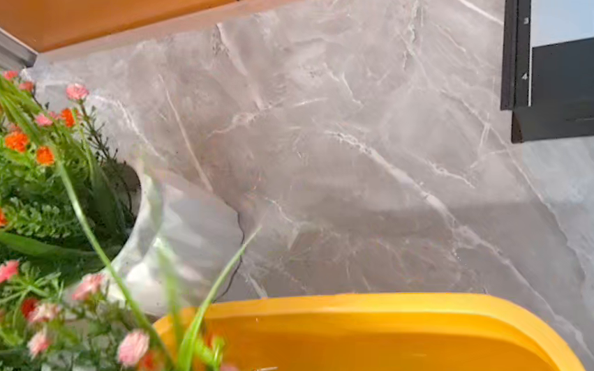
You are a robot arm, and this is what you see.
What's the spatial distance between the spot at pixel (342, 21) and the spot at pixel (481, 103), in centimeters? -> 14.7 centimeters
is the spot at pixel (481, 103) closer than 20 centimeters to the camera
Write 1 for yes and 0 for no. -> 0
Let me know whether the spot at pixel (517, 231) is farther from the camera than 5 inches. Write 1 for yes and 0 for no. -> 1
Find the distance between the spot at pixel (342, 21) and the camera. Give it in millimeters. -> 392 millimeters
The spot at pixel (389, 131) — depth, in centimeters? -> 32.4 centimeters
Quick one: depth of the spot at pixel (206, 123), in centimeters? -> 43.3 centimeters
